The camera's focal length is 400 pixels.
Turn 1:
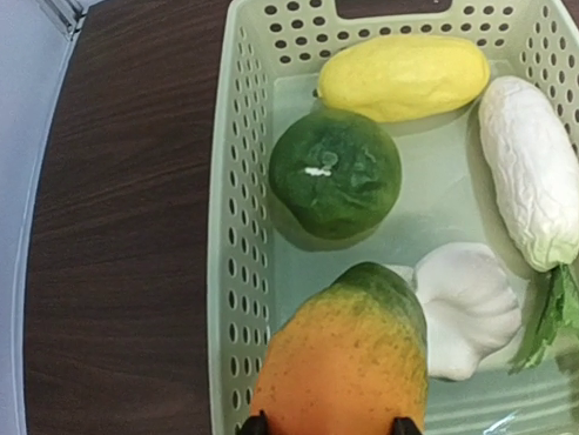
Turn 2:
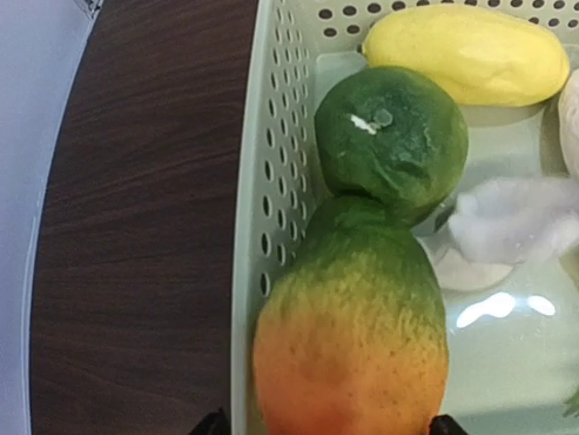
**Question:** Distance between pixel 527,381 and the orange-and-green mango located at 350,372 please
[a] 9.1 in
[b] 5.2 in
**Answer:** [b]

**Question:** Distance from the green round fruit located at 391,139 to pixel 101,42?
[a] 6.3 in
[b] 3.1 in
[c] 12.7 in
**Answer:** [c]

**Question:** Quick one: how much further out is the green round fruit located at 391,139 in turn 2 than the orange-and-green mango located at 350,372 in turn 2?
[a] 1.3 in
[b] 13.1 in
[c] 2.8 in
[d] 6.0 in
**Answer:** [c]

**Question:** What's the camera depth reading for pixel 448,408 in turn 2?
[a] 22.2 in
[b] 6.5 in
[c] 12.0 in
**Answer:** [b]

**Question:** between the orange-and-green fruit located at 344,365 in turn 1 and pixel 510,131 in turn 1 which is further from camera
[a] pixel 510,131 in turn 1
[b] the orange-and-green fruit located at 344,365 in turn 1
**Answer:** [a]

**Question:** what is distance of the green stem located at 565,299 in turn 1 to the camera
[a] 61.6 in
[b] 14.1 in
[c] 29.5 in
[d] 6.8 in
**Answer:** [d]

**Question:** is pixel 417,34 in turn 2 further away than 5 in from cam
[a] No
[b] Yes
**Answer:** [b]

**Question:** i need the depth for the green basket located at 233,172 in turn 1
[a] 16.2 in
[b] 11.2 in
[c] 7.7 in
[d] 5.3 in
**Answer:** [c]

